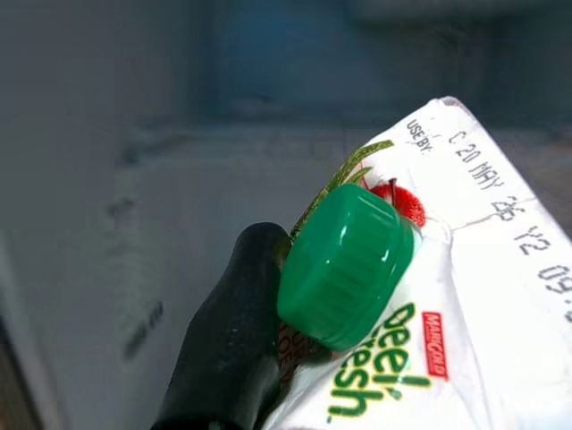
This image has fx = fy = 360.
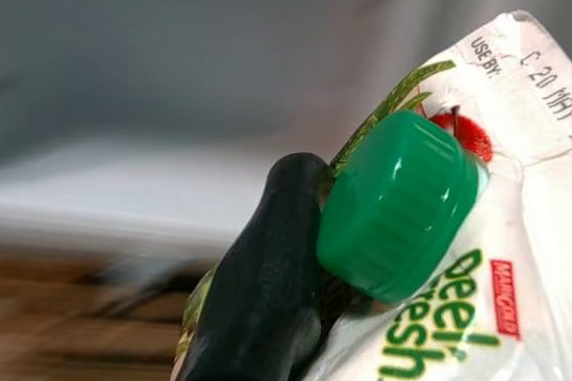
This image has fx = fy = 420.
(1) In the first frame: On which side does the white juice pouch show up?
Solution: right
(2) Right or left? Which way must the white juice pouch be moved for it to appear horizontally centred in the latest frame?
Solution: left
